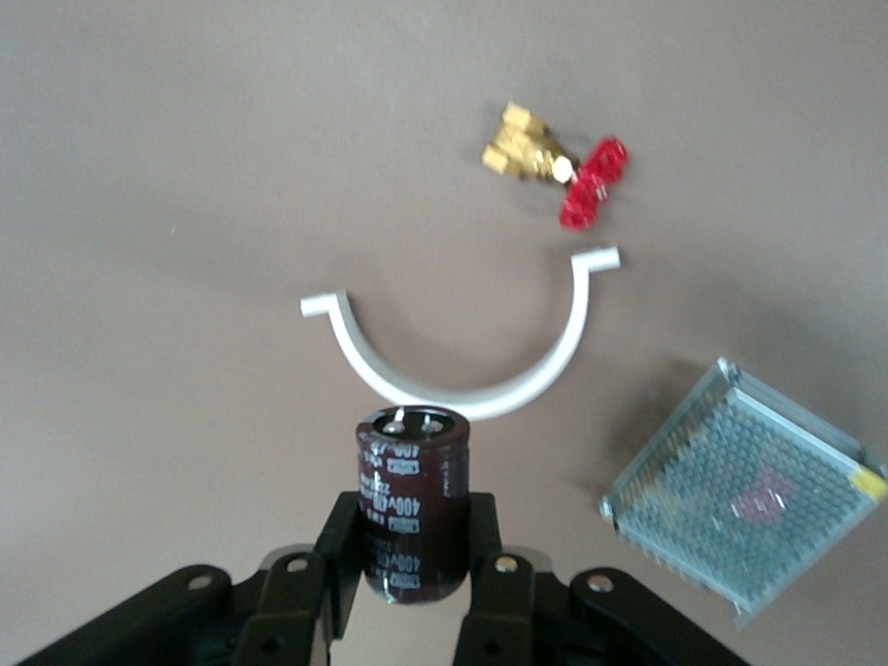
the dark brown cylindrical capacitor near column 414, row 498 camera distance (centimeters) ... 13
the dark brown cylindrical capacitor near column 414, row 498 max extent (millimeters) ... 52
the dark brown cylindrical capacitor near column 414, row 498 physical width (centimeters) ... 3
